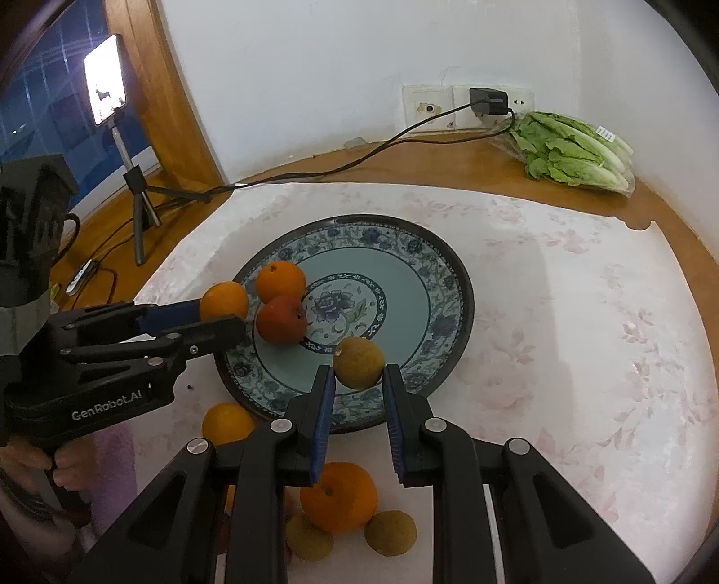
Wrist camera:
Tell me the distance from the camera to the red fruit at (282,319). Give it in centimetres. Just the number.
15.9
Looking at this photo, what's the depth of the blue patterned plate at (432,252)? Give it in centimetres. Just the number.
19.5
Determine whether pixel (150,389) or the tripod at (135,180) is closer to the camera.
pixel (150,389)
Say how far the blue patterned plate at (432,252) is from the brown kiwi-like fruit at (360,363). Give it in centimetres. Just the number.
11.5
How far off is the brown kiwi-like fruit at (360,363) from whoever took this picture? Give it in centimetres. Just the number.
11.3
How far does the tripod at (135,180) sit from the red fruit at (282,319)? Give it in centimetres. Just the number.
39.1
